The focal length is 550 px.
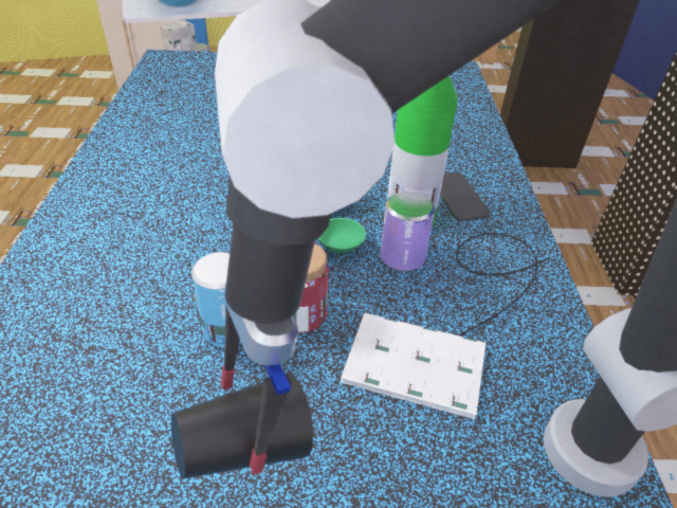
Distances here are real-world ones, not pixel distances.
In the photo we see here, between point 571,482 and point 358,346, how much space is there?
0.30m

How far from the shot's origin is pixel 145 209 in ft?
3.21

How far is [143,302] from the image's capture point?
811 mm

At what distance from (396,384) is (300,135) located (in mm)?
511

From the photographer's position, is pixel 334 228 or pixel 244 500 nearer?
pixel 244 500

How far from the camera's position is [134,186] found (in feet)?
3.37

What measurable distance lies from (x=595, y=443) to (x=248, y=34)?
557 millimetres

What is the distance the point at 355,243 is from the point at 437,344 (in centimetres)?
23.8

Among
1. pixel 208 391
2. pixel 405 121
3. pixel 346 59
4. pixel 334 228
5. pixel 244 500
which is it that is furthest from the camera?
pixel 334 228

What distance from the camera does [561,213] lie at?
2390 mm

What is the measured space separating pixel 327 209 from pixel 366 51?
8.0 centimetres

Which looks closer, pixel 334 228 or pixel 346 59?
pixel 346 59

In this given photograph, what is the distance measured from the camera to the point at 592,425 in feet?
1.94

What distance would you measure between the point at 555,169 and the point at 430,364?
2.20 meters

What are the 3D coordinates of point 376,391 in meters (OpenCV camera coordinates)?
(0.048, 0.177, 0.709)

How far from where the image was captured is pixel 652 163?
1.83 meters

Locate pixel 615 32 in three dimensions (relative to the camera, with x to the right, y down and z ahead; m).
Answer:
(1.119, -0.897, 2.227)

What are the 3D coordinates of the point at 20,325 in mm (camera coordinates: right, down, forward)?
(-445, 100, 771)

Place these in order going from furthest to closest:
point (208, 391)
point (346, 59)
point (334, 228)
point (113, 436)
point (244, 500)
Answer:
point (334, 228)
point (208, 391)
point (113, 436)
point (244, 500)
point (346, 59)

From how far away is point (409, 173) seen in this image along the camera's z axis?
0.87m

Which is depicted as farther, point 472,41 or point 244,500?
point 244,500

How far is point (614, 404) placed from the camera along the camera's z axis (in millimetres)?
555

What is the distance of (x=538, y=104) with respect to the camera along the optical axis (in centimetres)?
243.8
